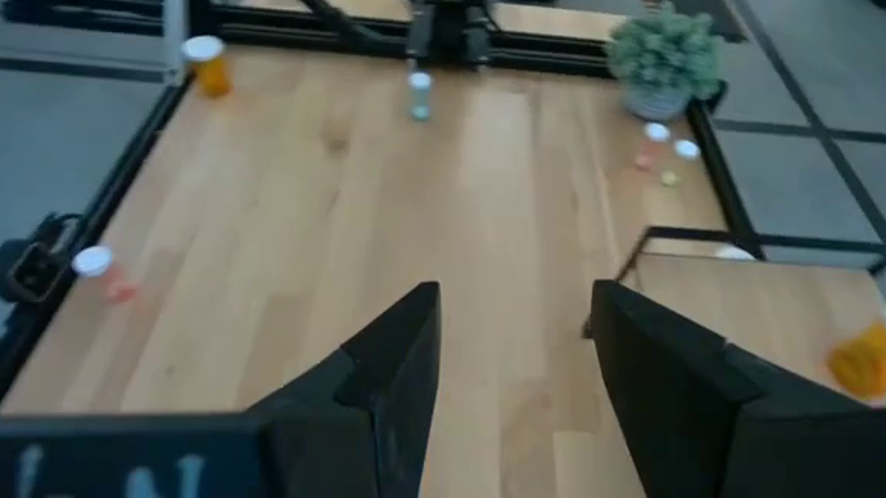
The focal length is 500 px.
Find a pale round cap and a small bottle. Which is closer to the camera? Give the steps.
Pale round cap: at (205, 46), depth ≈ 62.3 cm
Small bottle: at (92, 262), depth ≈ 43.5 cm
Depths: 43.5 < 62.3
Closer: small bottle
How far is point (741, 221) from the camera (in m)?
0.601
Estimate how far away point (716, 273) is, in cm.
38.5
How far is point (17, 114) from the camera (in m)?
1.606
